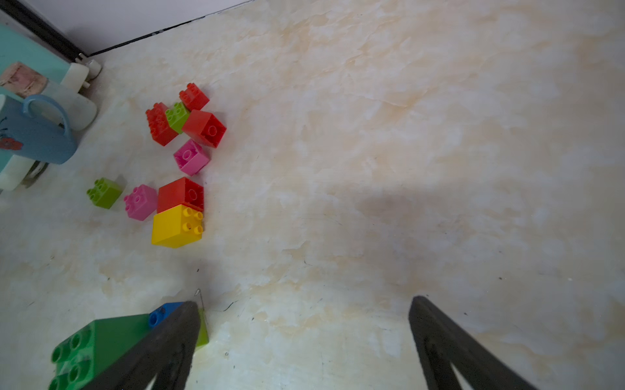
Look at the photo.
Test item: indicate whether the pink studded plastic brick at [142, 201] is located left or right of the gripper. left
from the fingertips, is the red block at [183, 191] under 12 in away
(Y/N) Y
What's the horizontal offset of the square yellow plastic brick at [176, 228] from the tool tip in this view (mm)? 138 mm left
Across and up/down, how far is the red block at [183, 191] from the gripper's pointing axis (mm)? 141 mm left and 28 mm down
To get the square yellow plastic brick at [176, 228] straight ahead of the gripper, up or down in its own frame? down
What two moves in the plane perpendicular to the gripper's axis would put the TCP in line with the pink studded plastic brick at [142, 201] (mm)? 212 mm left and 53 mm down
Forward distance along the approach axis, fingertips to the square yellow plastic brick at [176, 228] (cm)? 12.8 cm
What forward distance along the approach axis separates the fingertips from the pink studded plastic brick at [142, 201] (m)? 0.182 m
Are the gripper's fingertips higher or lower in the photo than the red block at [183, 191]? lower
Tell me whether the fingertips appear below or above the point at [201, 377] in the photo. above
